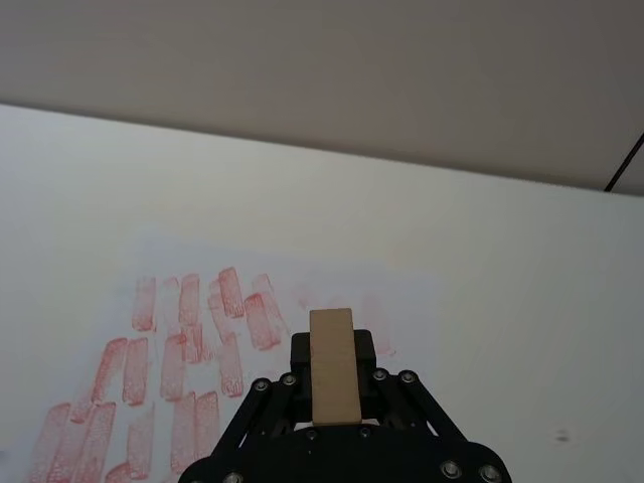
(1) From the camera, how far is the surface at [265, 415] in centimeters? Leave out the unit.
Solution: 13.0
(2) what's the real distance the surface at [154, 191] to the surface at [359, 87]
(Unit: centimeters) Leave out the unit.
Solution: 19.2
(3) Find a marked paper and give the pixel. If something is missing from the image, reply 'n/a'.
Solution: [303, 273]
